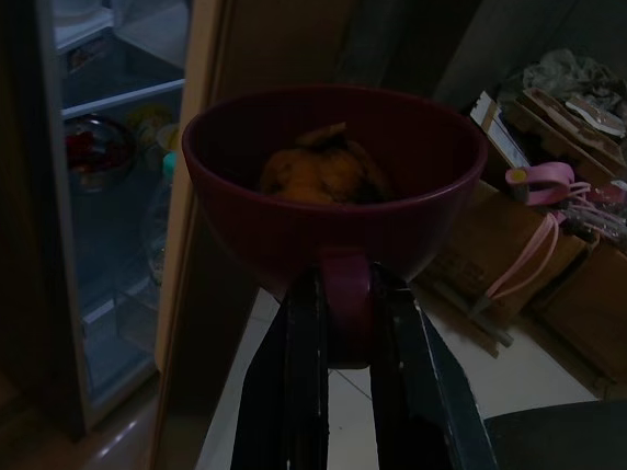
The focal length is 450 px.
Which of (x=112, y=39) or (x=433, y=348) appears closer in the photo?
(x=433, y=348)

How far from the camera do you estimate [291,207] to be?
0.350 feet

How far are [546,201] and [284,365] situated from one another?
980 millimetres

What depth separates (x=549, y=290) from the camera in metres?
1.070

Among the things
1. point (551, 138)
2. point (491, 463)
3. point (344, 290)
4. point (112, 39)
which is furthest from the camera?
point (551, 138)

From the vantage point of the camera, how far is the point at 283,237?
0.112 meters

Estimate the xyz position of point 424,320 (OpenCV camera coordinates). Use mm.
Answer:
(21, 16, 83)

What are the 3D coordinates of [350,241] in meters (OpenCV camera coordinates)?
(0.009, 0.002, 0.109)

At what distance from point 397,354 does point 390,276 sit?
0.024 m

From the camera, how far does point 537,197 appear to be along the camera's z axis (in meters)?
0.923

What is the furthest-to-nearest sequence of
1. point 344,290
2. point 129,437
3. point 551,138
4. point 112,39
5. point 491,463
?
1. point 551,138
2. point 129,437
3. point 112,39
4. point 344,290
5. point 491,463

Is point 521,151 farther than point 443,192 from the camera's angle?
Yes

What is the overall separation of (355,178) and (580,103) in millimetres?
1272

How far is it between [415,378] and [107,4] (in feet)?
1.960

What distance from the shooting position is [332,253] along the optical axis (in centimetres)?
11.0

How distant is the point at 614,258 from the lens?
963 millimetres

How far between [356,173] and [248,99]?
5.3cm

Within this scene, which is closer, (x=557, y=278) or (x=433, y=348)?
(x=433, y=348)

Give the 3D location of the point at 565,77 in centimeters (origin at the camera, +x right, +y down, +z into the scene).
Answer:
(73.8, -46.3, 130.0)

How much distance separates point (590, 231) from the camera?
944 mm

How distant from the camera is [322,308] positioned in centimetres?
9.1

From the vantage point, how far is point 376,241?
11.0 cm

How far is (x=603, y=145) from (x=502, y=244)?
1.260ft
